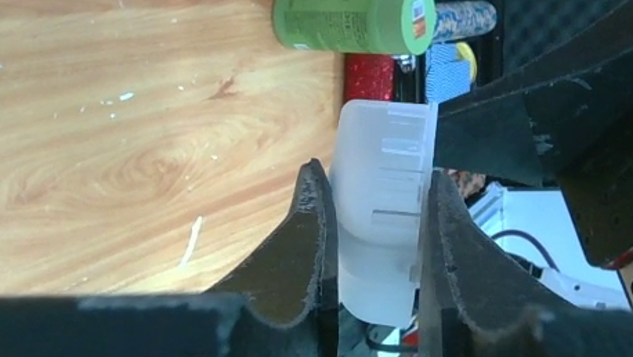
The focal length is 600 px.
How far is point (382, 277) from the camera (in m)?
0.13
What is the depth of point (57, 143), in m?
0.30
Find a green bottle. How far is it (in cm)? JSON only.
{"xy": [350, 15], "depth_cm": 39.8}
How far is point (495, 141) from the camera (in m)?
0.20
